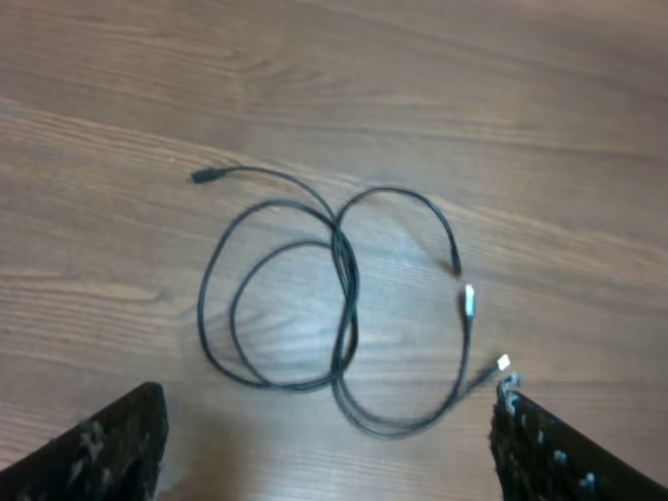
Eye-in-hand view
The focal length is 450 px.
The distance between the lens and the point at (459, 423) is 46.6 centimeters.
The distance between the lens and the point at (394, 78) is 53.8 centimeters.
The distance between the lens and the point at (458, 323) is 48.8 centimeters.
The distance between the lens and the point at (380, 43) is 54.5 centimeters.
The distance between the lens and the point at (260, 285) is 46.5 centimeters.
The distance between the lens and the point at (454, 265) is 49.6 centimeters.
